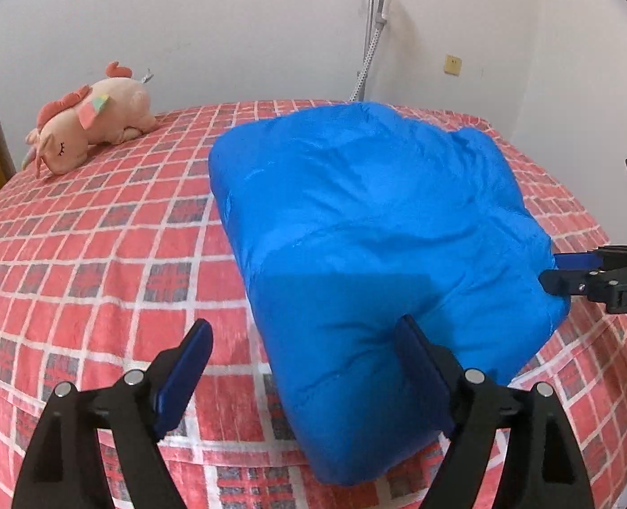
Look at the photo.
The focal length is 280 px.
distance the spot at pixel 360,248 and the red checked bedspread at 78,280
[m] 0.251 metres
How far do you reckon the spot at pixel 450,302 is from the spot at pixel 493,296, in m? Looks like 0.027 metres.
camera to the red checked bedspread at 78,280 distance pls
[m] The camera is 0.188 metres from the red checked bedspread at 78,280.
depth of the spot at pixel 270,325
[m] Maybe 0.122 metres.
